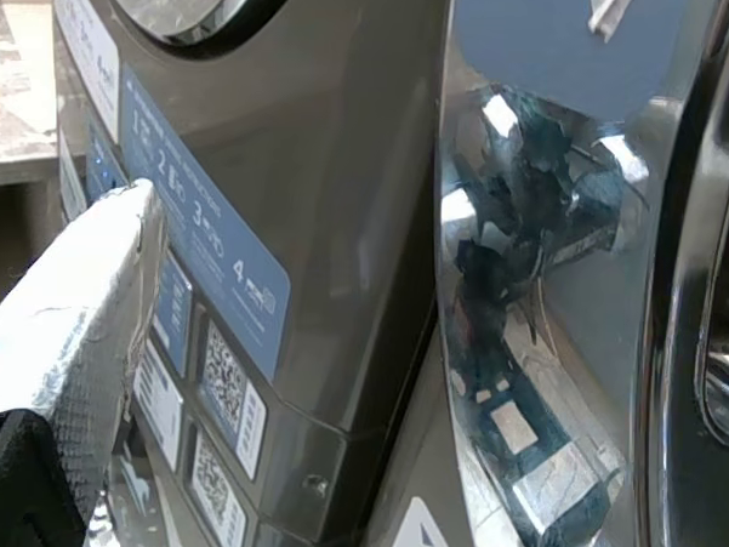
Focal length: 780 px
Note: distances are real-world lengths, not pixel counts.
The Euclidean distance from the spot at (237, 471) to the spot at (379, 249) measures 271 mm.
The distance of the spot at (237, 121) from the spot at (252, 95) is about 28 mm.
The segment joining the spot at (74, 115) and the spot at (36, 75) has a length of 432 mm.
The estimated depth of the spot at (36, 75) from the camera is 1172 mm.
